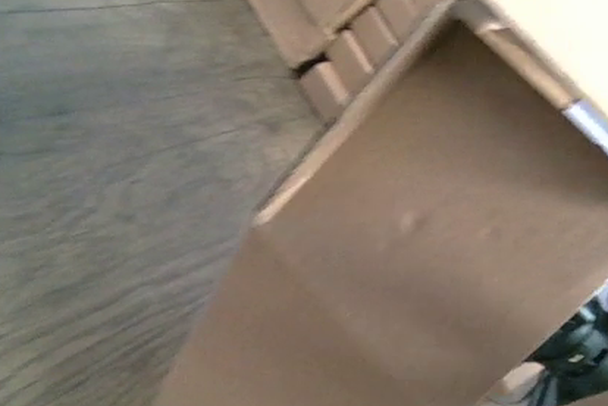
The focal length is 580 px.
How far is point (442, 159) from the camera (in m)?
0.146
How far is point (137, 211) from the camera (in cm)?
38.7
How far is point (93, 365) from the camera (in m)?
0.325
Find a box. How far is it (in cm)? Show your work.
Location: (323, 86)
Edges: (311, 101), (341, 83)
Span in the image = √((341 - 311)² + (101 - 83)²) = 35 px
Actual span ≈ 3.6 cm
Depth = focal length × actual span / span in the image = 580 × 3.6 / 35 = 59.7 cm
